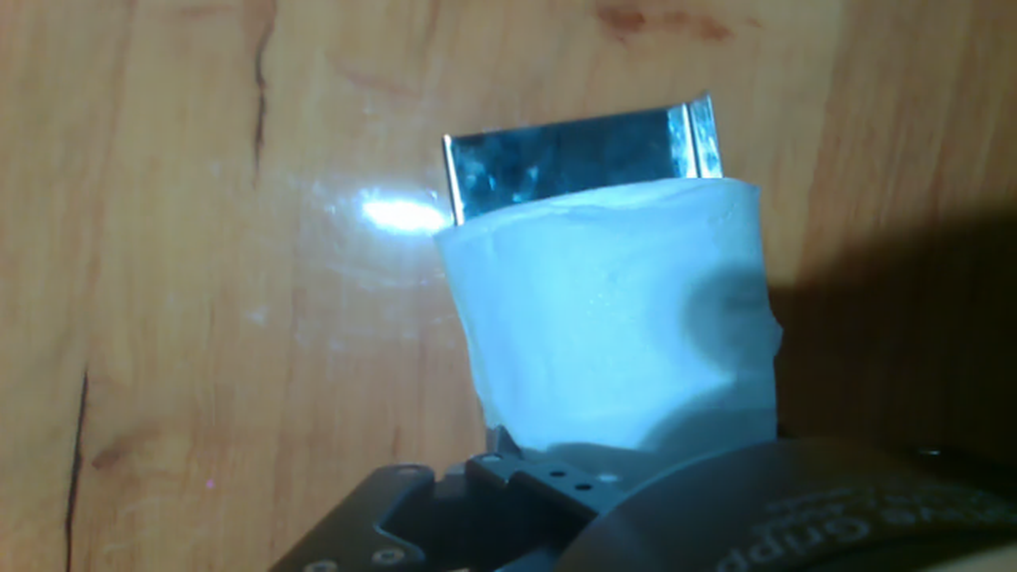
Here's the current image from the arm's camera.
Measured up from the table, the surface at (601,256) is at 8.2cm.
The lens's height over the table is 28.3cm.
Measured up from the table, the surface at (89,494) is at 0.0cm.
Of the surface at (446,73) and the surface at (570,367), the surface at (570,367) is higher.
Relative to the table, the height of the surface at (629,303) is 8.2cm.
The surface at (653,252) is 8.1cm above the table.
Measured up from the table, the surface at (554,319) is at 8.4cm.
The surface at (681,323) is 8.1cm above the table.
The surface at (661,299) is 8.1cm above the table.
